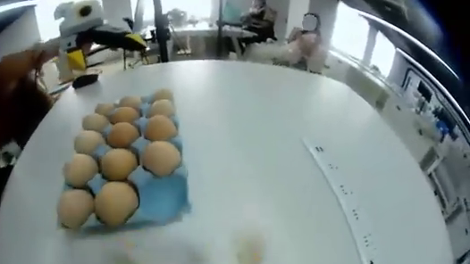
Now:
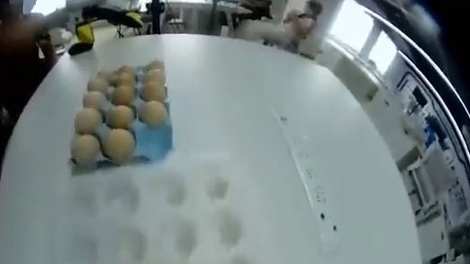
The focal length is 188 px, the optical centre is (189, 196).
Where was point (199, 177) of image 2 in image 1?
out of view
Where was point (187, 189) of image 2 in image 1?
out of view
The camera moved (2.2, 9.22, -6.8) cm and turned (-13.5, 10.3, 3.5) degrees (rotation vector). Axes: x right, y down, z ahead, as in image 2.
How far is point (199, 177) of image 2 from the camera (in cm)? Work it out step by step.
Same point in image 1: out of view, so can't triangulate
Depth ≈ 21.1 cm
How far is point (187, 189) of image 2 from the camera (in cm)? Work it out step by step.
Same point in image 1: out of view, so can't triangulate
Depth ≈ 20.7 cm
